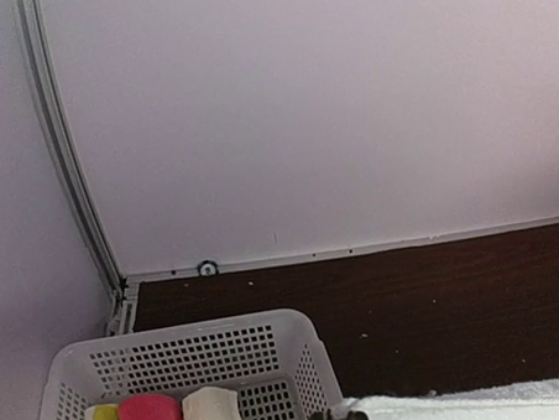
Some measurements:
the surface at x=511, y=201 depth from viewpoint (inches)	29.8
nearer of the surface at x=11, y=213 and the surface at x=500, y=270	surface at x=11, y=213
the surface at x=288, y=409 distance from the surface at x=130, y=73 (inches)	19.8
the surface at x=281, y=26 depth value (inches)	21.0
depth order the surface at x=288, y=409 vs the surface at x=317, y=279 - farther	surface at x=317, y=279
